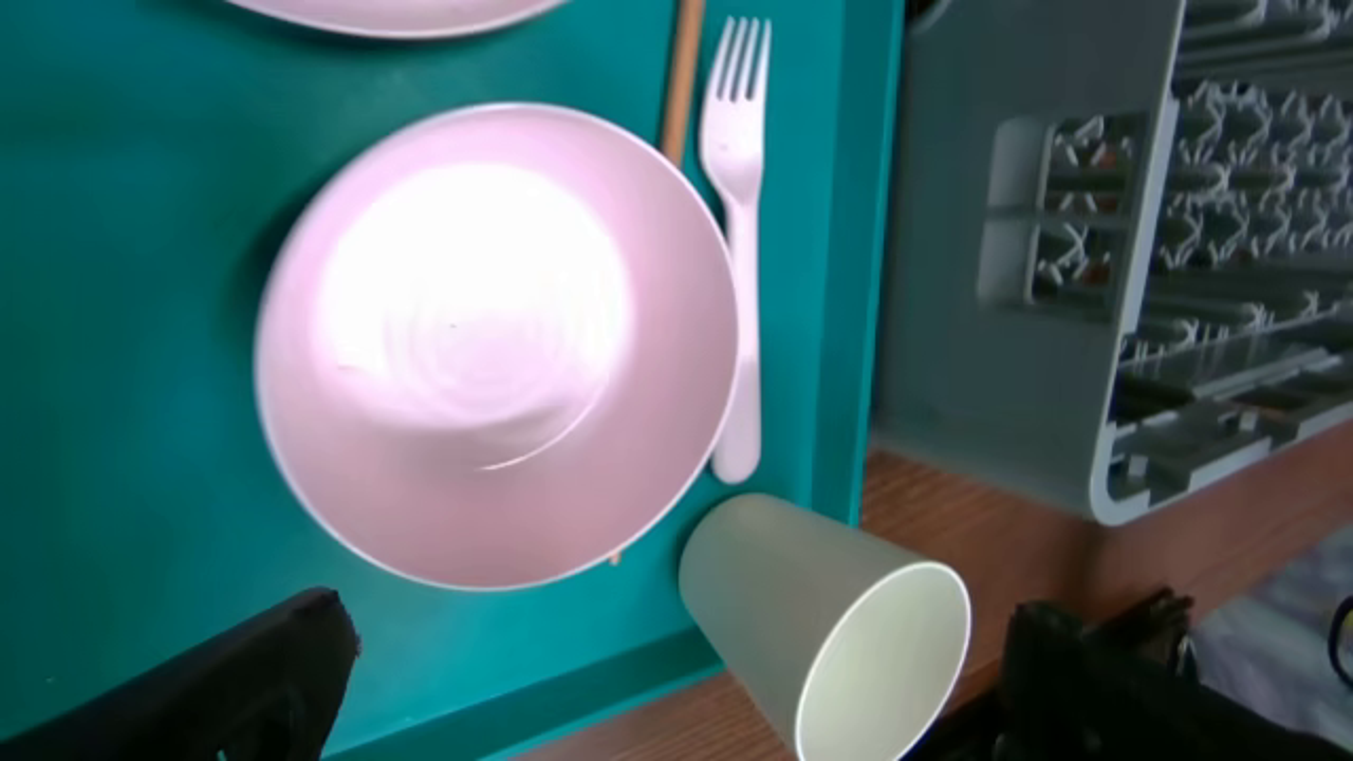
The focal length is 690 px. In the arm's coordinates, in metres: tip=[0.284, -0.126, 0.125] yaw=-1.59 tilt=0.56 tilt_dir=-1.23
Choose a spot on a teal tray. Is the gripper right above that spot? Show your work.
Teal tray: pixel (191, 108)
Spot straight below the gripper: (454, 395)
Error right in the image ≈ -0.054 m
Error up in the image ≈ 0.077 m
Image right, in the arm's axes = (cos(yaw), sin(yaw)) = (cos(-1.59), sin(-1.59)) = (-0.019, -1.000)
Image up, in the arm's axes = (-sin(yaw), cos(yaw)) = (1.000, -0.019)
Move = error right × image right + error up × image up = -0.054 × (-0.019, -1.000) + 0.077 × (1.000, -0.019) = (0.078, 0.053) m
Target = tip + move = (0.284, -0.126) + (0.078, 0.053) = (0.362, -0.073) m
Distance to move = √(0.078² + 0.053²) = 0.094 m
Lined up (within 0.02 m)? 0.094 ≥ 0.02, so no
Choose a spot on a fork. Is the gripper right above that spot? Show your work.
Fork: pixel (740, 72)
Spot straight below the gripper: (454, 395)
Error right in the image ≈ 0.096 m
Error up in the image ≈ 0.096 m
Image right, in the arm's axes = (cos(yaw), sin(yaw)) = (cos(-1.59), sin(-1.59)) = (-0.019, -1.000)
Image up, in the arm's axes = (-sin(yaw), cos(yaw)) = (1.000, -0.019)
Move = error right × image right + error up × image up = 0.096 × (-0.019, -1.000) + 0.096 × (1.000, -0.019) = (0.094, -0.098) m
Target = tip + move = (0.284, -0.126) + (0.094, -0.098) = (0.378, -0.224) m
Distance to move = √(0.094² + (-0.098)²) = 0.136 m
Lined up (within 0.02 m)? 0.136 ≥ 0.02, so no
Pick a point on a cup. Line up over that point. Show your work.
Cup: pixel (833, 616)
Spot straight below the gripper: (454, 395)
Error right in the image ≈ 0.083 m
Error up in the image ≈ -0.057 m
Image right, in the arm's axes = (cos(yaw), sin(yaw)) = (cos(-1.59), sin(-1.59)) = (-0.019, -1.000)
Image up, in the arm's axes = (-sin(yaw), cos(yaw)) = (1.000, -0.019)
Move = error right × image right + error up × image up = 0.083 × (-0.019, -1.000) + (-0.057) × (1.000, -0.019) = (-0.059, -0.082) m
Target = tip + move = (0.284, -0.126) + (-0.059, -0.082) = (0.225, -0.208) m
Distance to move = √((-0.059)² + (-0.082)²) = 0.101 m
Already lined up (within 0.02 m)? 0.101 ≥ 0.02, so no
